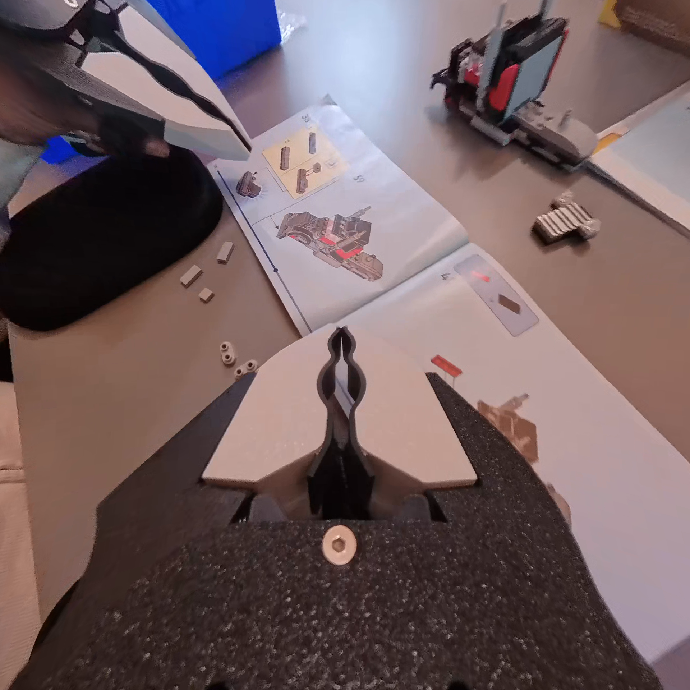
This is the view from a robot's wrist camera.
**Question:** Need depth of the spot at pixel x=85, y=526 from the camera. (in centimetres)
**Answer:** 16.5

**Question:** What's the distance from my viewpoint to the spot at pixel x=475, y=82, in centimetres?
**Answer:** 19.9

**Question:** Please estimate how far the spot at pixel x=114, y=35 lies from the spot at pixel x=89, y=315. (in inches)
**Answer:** 7.0

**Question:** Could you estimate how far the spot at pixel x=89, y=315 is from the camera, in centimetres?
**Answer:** 21.7

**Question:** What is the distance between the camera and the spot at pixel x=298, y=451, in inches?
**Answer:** 2.8

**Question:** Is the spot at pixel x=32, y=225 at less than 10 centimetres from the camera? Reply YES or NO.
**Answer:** NO

